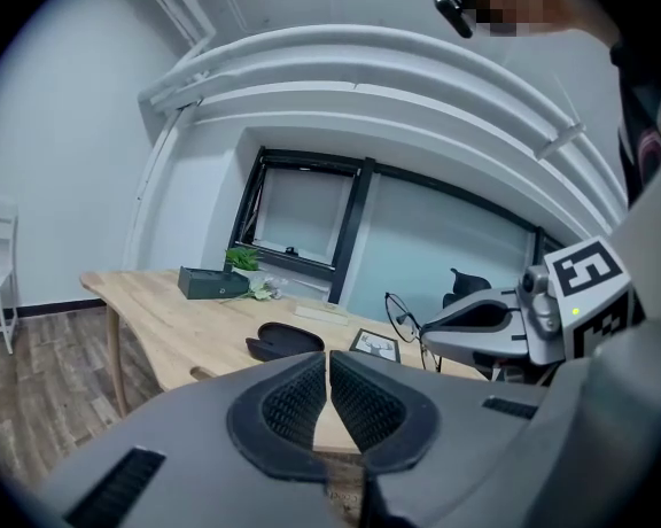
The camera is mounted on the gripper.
estimated depth of the spot at <254, 156>	1.24 meters.
lens-to-spot at <443, 164> distance	0.94 meters.
the spot at <403, 157> depth	1.04 meters.
depth at the spot at <189, 192>	1.06 meters.
the spot at <202, 202> observed depth	1.04 meters.
sensor-to-spot at <308, 253> distance	1.42 meters.
camera-to-spot at <265, 249> distance	1.34 meters.
